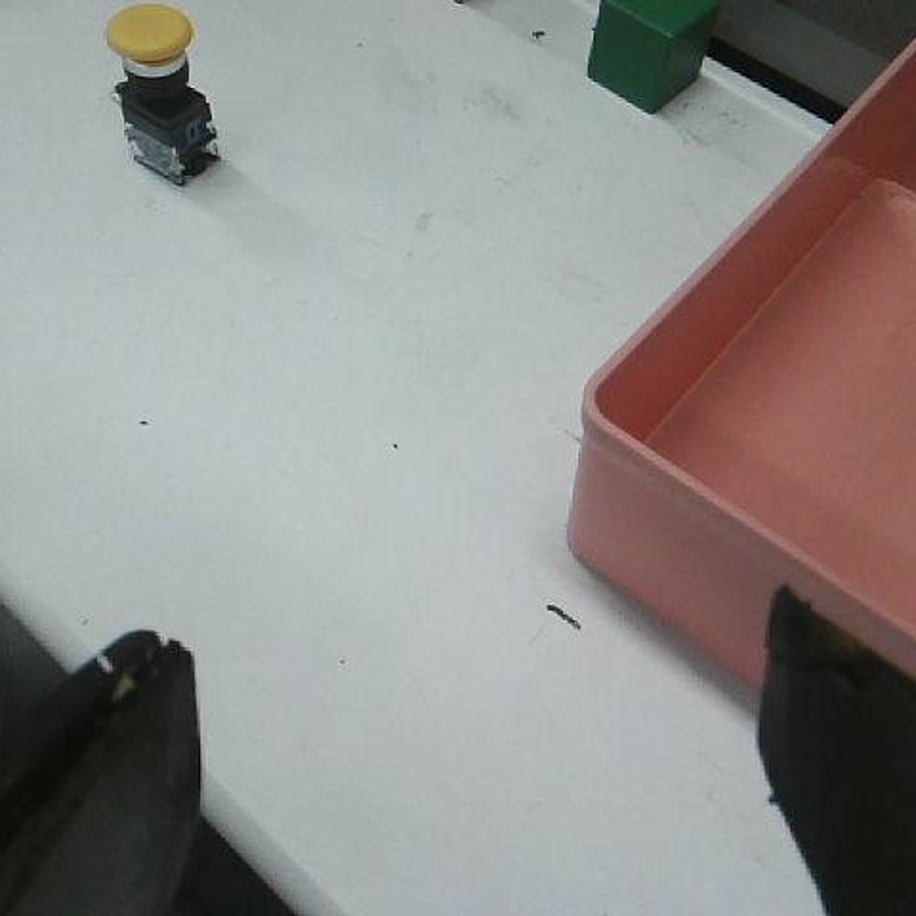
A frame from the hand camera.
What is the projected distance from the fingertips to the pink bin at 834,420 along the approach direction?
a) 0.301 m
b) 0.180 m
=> a) 0.301 m
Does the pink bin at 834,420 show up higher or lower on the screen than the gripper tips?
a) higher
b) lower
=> a) higher
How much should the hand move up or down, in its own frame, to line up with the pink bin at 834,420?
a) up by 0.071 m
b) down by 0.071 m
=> b) down by 0.071 m
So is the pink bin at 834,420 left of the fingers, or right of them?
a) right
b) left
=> a) right
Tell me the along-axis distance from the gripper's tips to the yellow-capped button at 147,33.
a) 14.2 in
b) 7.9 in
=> a) 14.2 in
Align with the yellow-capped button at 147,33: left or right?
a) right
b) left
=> b) left
